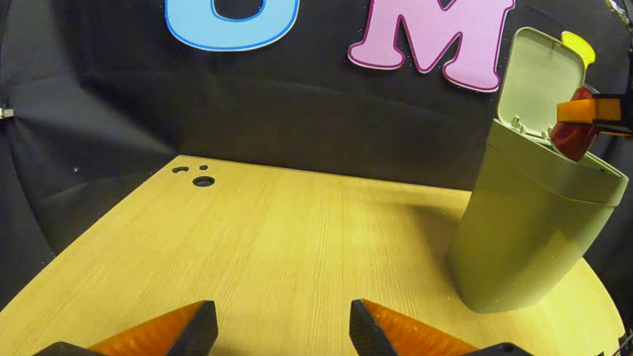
I'd like the distance from the camera to the spot at pixel <391, 68>. In inches, please. 21.6 in
The spot at pixel <302, 303> further away than the spot at pixel <187, 213>? Write 1 for yes and 0 for no. 0
Does the spot at pixel <107, 116> lie beyond 14 in of the camera? Write 1 for yes and 0 for no. 1
